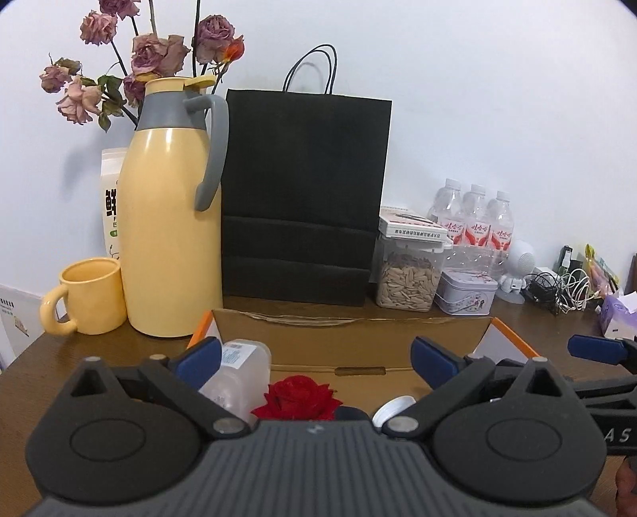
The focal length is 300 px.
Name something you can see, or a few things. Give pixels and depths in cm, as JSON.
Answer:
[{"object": "cardboard box", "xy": [350, 342], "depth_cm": 30.7}]

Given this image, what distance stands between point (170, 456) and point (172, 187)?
0.30 metres

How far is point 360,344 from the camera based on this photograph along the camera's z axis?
30.8 centimetres

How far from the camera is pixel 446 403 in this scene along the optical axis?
2.63 inches

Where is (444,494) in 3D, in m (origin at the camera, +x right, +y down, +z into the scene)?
(0.022, 0.040, 0.037)

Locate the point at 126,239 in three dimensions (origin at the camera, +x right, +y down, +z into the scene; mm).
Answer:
(-223, -31, 297)

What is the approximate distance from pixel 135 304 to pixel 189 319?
0.245 feet

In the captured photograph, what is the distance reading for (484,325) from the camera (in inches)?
12.53

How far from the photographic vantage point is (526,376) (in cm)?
7.0

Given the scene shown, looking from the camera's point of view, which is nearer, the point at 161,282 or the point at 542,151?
the point at 161,282

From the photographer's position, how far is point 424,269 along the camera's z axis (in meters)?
0.46

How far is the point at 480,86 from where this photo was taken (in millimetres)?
468

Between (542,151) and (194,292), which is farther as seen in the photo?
(542,151)

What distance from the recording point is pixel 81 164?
1.609 ft

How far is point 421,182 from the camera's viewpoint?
1.771 ft

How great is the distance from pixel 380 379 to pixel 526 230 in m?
0.55

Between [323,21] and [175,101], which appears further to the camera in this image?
[323,21]

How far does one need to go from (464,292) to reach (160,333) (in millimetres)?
470
